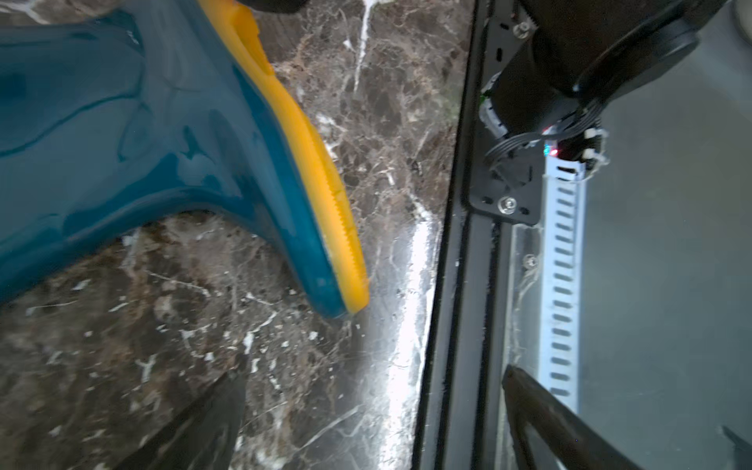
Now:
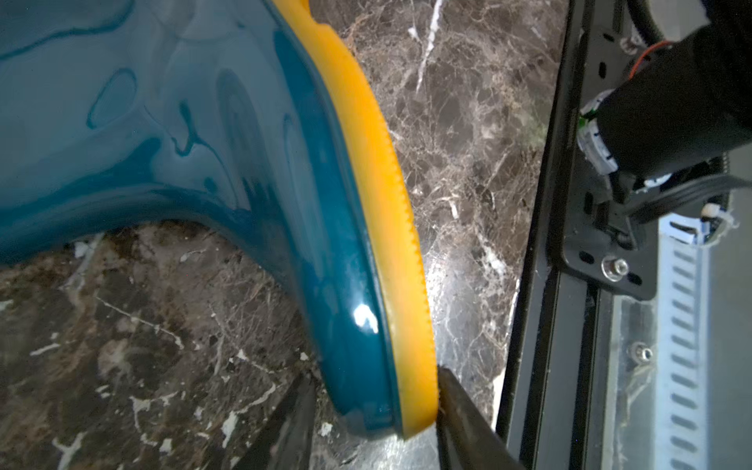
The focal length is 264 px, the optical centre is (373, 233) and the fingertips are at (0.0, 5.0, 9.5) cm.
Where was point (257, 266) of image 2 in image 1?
[252, 236]
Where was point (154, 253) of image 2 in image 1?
[178, 236]
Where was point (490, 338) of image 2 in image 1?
[423, 265]
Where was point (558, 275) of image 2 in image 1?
[471, 216]
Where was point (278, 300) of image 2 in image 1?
[269, 257]
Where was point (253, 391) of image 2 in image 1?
[261, 318]
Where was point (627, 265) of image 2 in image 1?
[515, 201]
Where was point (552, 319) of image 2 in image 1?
[468, 247]
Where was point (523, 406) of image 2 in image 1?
[449, 307]
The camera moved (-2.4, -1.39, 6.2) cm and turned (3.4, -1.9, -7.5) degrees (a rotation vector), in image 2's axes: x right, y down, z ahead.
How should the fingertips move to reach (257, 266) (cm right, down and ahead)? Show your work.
Same point in image 1: (252, 236)
Lens distortion: small
Corrected for the turn = (252, 236) rotated by (-3.4, 1.9, 7.5) degrees = (262, 236)
Disparity in y = 236 − 266 = -30 px
Pixels from centre = 236 − 233 = 3 px
Depth = (focal length × move down − pixels from centre × move ahead) / disparity = (264 × (-1.39) − 3 × 6.2) / (-30) = (-366.96 − 18.6) / (-30) = -385.56 / (-30) = 12.9 cm
Right of the camera = (x − centre x) × depth / focal length = (257 − 373) × 12.9 / 264 = -5.7 cm
Down from the camera = (y − centre y) × depth / focal length = (266 − 233) × 12.9 / 264 = 1.6 cm
From the fingertips = (right, down, depth) − fingertips = (-5.7, 1.6, 12.9) − (0.0, 5.0, 9.5) = (-5.7, -3.4, 3.4) cm
Is that point where the fingertips would close? no
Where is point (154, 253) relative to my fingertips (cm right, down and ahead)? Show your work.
Same point in image 1: (178, 236)
Lens distortion: small
Corrected for the turn = (178, 236) rotated by (-3.4, 1.9, 7.5) degrees = (191, 227)
Disparity in x = 191 − 154 = 37 px
Pixels from centre = 191 − 373 = -182 px
Depth = (focal length × move right − pixels from centre × move ahead) / disparity = (264 × (-2.4) − (-182) × 6.2) / 37 = (-633.6 − (-1128.4)) / 37 = 494.8 / 37 = 13.4 cm
Right of the camera = (x − centre x) × depth / focal length = (154 − 373) × 13.4 / 264 = -11.1 cm
Down from the camera = (y − centre y) × depth / focal length = (253 − 233) × 13.4 / 264 = 1.0 cm
From the fingertips = (right, down, depth) − fingertips = (-11.1, 1.0, 13.4) − (0.0, 5.0, 9.5) = (-11.1, -4.0, 3.9) cm
Is that point where the fingertips would close? no
